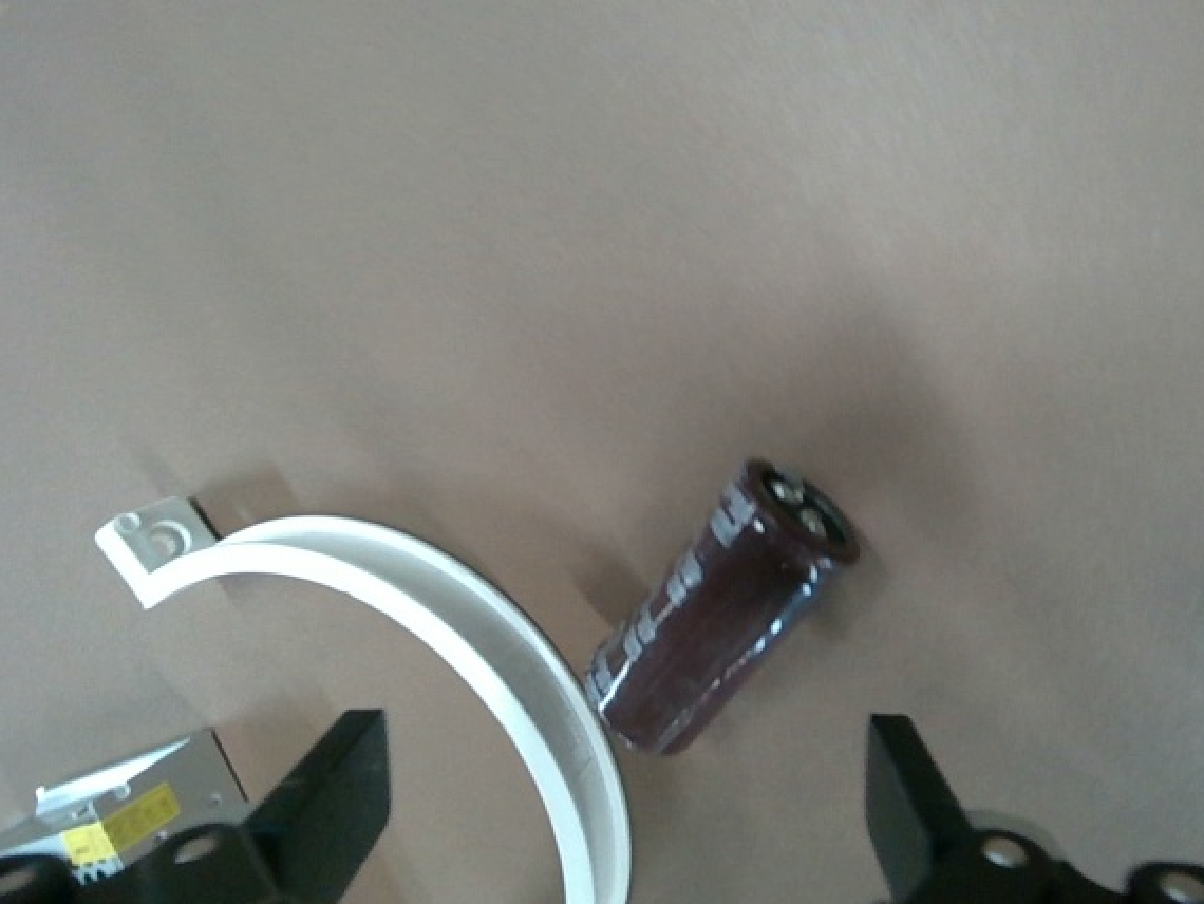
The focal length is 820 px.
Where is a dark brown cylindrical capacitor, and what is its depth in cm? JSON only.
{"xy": [725, 609], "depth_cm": 15.9}
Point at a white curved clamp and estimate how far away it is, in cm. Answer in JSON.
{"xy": [453, 617], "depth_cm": 19.1}
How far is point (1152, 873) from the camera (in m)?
0.099
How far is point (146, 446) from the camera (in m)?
0.236
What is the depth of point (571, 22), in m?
0.171
